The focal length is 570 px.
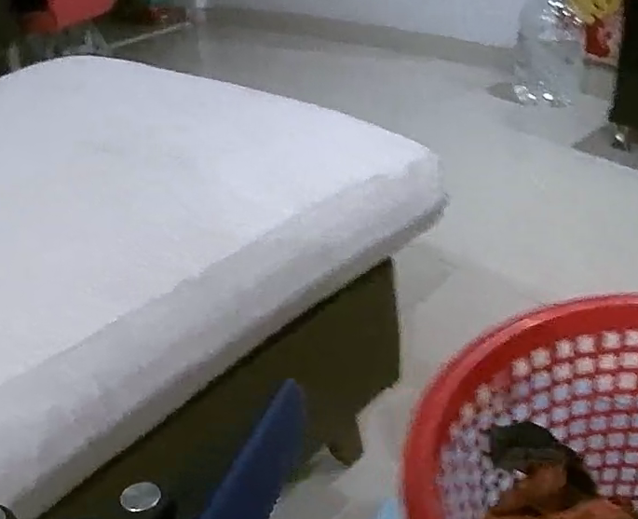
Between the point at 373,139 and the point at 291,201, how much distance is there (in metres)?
0.123

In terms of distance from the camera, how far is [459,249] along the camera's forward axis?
3.595 ft

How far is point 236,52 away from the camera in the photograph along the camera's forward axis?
2.577m

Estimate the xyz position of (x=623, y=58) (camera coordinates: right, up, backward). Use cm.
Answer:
(75.9, 52.5, -126.3)

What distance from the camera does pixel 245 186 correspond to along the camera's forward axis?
0.434m

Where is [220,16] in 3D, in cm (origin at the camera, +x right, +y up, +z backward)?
(-66.9, 145.0, -329.2)

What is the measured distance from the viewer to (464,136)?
1.554 meters

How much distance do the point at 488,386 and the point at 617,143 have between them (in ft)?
4.763

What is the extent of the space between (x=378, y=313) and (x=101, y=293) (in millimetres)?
284

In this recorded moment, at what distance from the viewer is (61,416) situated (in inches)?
11.55

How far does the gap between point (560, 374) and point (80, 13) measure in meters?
2.203

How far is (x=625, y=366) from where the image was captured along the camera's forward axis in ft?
0.815

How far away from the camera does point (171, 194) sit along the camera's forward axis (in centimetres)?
43.1

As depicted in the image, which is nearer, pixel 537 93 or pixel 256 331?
pixel 256 331

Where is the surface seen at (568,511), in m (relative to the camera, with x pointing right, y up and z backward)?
(0.103, -0.113, -0.219)

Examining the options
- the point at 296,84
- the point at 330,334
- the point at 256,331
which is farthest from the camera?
the point at 296,84

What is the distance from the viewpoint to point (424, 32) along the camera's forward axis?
89.30 inches

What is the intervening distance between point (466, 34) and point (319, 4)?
870 mm

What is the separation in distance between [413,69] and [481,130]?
2.179ft

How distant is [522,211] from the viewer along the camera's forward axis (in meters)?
1.194

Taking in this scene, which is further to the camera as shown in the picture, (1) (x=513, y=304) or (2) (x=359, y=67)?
(2) (x=359, y=67)

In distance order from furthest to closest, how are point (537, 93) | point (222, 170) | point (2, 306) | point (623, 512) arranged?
point (537, 93) > point (222, 170) > point (2, 306) > point (623, 512)

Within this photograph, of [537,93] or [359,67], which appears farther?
[359,67]
